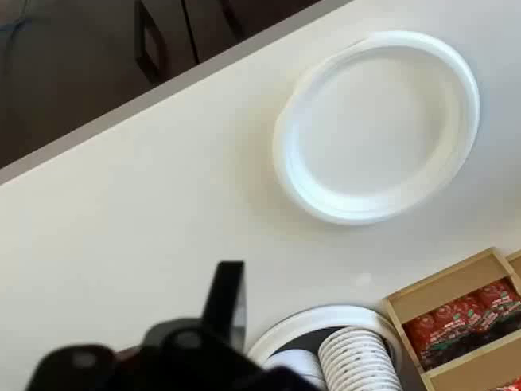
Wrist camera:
1. Check whether the width of the round white plate at <379, 117> is under 0.4 meters. True or false?
True.
